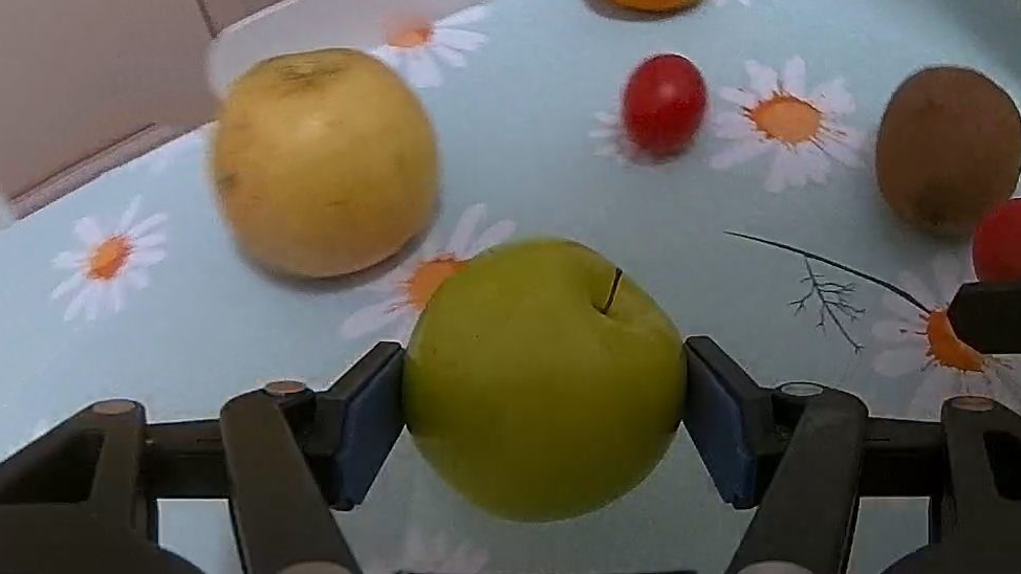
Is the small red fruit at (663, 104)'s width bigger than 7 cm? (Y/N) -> N
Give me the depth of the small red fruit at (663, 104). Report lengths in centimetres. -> 25.3 cm
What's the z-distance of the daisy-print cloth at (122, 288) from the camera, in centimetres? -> 25.0 cm
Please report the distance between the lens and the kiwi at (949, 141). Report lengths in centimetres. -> 21.3 cm
